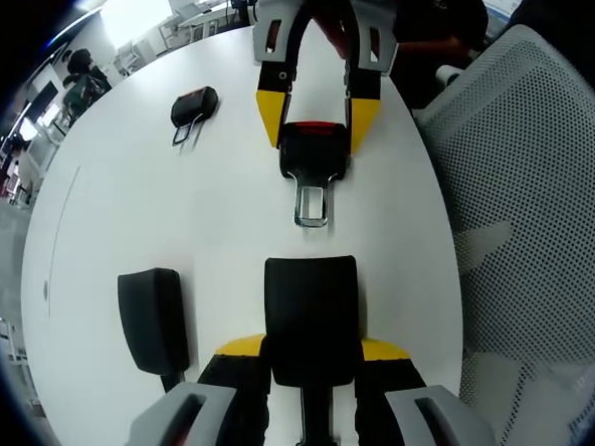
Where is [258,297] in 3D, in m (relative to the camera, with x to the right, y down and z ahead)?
(-0.026, 0.049, 0.133)

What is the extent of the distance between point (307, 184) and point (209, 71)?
29.6 centimetres

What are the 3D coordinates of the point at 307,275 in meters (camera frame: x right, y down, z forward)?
(0.005, 0.027, 0.108)

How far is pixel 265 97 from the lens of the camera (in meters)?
0.132

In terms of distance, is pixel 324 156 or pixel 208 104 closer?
pixel 324 156

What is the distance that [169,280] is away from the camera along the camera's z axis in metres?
0.123

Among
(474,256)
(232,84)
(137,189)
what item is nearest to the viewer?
(474,256)

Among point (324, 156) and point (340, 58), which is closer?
point (324, 156)

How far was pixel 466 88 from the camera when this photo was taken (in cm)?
12.1

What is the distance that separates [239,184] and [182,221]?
0.190ft

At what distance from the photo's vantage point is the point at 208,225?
0.512ft

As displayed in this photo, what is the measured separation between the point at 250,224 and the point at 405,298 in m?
0.121

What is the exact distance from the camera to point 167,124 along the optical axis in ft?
0.718

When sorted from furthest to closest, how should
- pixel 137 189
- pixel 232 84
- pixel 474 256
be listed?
pixel 232 84
pixel 137 189
pixel 474 256

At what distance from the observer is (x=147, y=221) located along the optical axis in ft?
0.543

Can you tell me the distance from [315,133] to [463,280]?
0.576 feet

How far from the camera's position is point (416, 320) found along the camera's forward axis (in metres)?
0.116

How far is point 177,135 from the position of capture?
0.633 feet

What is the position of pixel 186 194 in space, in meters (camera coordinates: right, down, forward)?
(-0.099, -0.026, 0.170)

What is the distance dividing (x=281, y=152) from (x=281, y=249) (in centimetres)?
7.1

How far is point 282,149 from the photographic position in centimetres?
15.0

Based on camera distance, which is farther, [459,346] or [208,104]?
[208,104]

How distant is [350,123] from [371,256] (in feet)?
0.317
